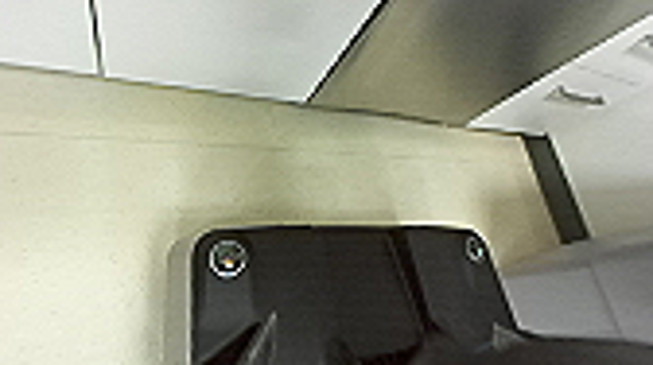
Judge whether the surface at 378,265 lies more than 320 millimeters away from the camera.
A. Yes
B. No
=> A
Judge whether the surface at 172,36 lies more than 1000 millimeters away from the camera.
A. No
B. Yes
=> A
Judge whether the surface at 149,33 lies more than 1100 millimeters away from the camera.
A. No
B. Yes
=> A
